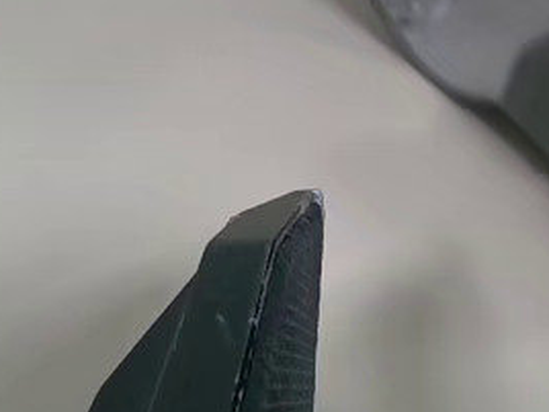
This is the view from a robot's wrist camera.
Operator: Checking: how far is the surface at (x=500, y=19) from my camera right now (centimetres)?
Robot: 18 cm.
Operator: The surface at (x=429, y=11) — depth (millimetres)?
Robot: 183 mm.
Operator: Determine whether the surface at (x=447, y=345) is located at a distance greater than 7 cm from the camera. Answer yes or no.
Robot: Yes.
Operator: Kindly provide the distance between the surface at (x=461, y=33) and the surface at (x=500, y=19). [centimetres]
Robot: 1 cm.
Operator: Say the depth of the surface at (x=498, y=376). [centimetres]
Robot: 13 cm.
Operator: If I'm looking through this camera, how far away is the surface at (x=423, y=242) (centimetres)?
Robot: 15 cm.
